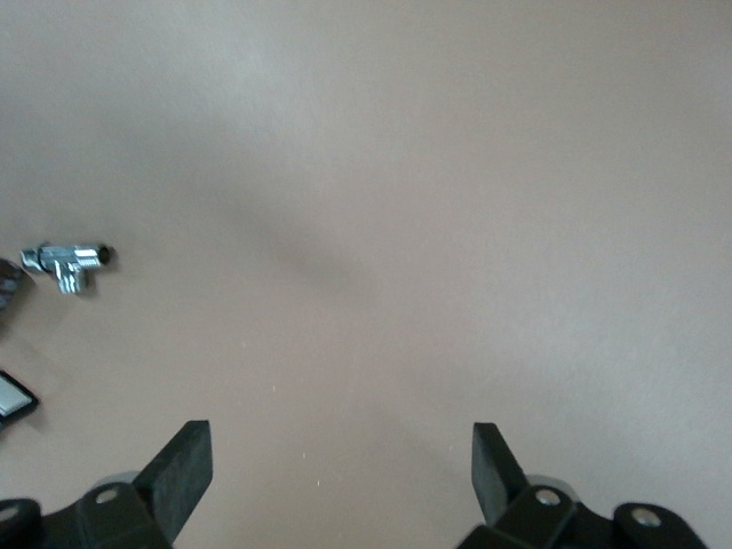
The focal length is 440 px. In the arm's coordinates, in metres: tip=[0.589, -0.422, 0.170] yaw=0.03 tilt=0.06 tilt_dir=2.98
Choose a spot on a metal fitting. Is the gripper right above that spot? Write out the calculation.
Metal fitting: at (70, 263)
Where the gripper would land: (369, 342)
Offset right in the image ≈ -0.226 m
Offset up in the image ≈ 0.065 m
Image right, in the arm's axes = (cos(yaw), sin(yaw)) = (cos(0.03), sin(0.03)) = (1.000, 0.030)
Image up, in the arm's axes = (-sin(yaw), cos(yaw)) = (-0.030, 1.000)
Move = offset right × image right + offset up × image up = -0.226 × (1.000, 0.030) + 0.065 × (-0.030, 1.000) = (-0.228, 0.058) m
New position = tip + move = (0.589, -0.422) + (-0.228, 0.058) = (0.361, -0.364) m
Distance to move = √((-0.228)² + 0.058²) = 0.235 m
Lined up (within 0.02 m)? 0.235 ≥ 0.02, so no
